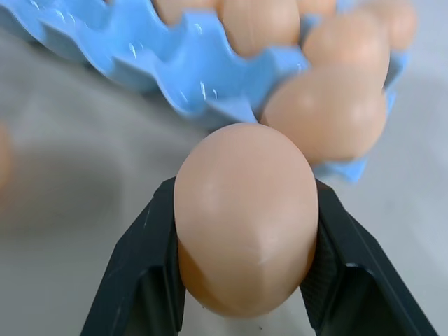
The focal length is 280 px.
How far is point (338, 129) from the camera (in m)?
0.084
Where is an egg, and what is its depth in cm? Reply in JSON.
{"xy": [246, 190], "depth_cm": 6.1}
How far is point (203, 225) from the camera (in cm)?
6.1
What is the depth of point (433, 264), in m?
0.112
